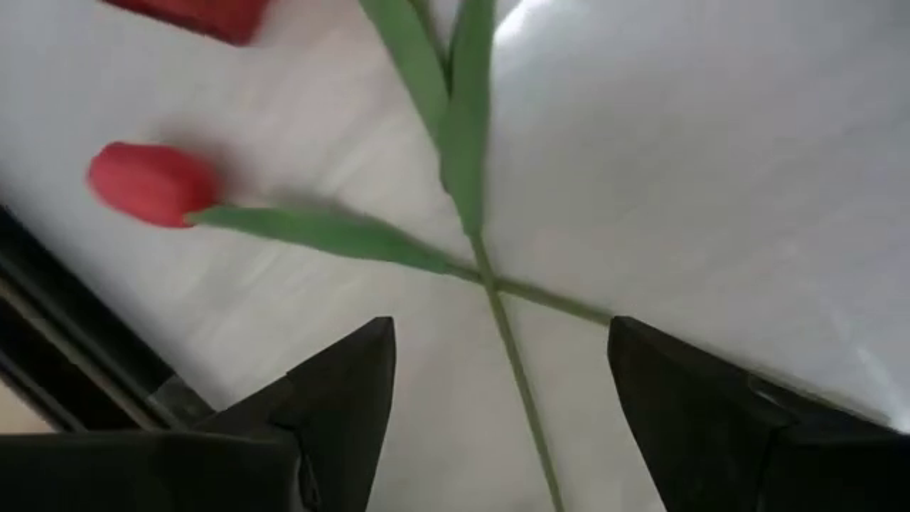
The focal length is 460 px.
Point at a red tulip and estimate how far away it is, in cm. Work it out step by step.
Position in the image: (150, 181)
Edges: (144, 221), (166, 146)
Size in the image = sqrt((166 - 144)^2 + (221 - 146)^2) = 78 px
True size ≈ 3.1 cm
Depth = focal length * true size / size in the image = 460 * 3.1 / 78 = 18.3 cm
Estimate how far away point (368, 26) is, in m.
0.167
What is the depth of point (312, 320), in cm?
21.4
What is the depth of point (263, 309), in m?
0.217
